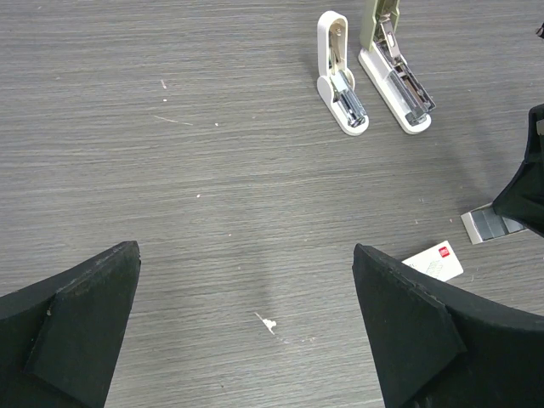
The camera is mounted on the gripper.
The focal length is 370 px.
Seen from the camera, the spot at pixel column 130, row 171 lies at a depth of 0.326 metres.
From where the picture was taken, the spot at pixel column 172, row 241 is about 0.316 metres away.
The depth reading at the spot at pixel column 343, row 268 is 0.330 metres.
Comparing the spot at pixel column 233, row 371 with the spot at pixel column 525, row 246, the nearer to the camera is the spot at pixel column 233, row 371.
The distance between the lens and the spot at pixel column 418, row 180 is 0.360 metres.
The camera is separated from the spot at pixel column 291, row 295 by 0.318 metres.
